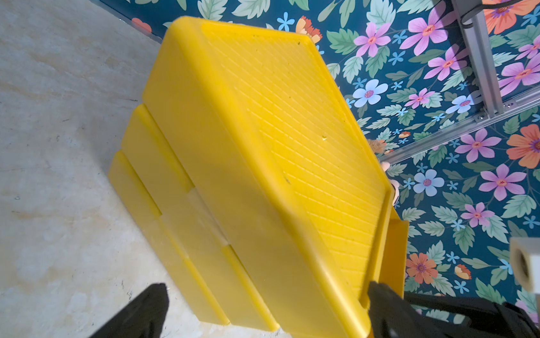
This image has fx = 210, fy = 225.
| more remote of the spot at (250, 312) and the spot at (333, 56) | The spot at (333, 56) |
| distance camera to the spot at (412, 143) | 0.785 m |
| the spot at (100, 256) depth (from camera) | 0.231 m |
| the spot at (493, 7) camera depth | 0.352 m |
